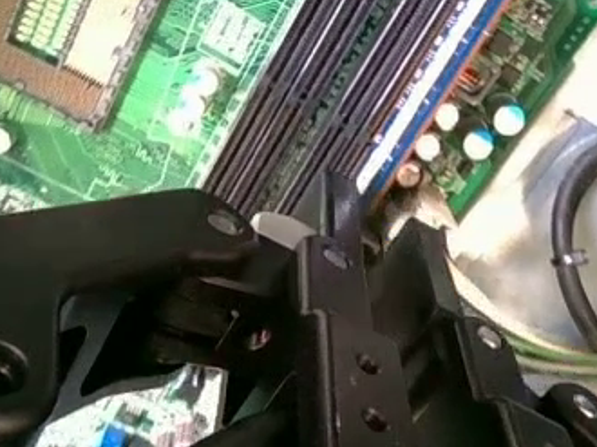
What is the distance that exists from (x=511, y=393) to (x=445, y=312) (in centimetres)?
2.2

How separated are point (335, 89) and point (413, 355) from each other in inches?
3.38

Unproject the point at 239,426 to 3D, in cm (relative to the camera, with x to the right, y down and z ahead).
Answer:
(-0.7, 2.3, 8.2)

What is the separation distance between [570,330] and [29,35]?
182 millimetres

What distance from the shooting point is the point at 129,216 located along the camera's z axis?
0.333 feet

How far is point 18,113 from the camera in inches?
7.54

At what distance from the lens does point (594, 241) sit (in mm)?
219

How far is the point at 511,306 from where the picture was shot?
0.746 ft

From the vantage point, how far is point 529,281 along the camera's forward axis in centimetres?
22.3

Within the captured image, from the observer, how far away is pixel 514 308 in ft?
0.75

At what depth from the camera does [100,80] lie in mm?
186

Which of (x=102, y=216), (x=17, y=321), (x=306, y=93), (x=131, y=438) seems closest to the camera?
(x=17, y=321)

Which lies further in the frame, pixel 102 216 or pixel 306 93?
pixel 306 93

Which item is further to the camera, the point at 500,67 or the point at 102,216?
the point at 500,67

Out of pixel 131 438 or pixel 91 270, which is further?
pixel 131 438

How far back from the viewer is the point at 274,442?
81 millimetres

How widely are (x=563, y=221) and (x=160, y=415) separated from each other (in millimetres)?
140

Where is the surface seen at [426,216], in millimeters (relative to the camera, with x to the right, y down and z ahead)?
(32, -2, 179)

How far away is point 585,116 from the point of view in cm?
19.6

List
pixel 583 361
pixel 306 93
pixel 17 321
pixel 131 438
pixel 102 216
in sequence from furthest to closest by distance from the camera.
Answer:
pixel 131 438
pixel 306 93
pixel 583 361
pixel 102 216
pixel 17 321

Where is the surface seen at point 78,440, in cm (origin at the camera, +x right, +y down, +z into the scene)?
(-7.3, 7.2, 23.8)

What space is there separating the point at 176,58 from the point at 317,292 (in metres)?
0.10

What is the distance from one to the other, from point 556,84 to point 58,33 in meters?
0.13
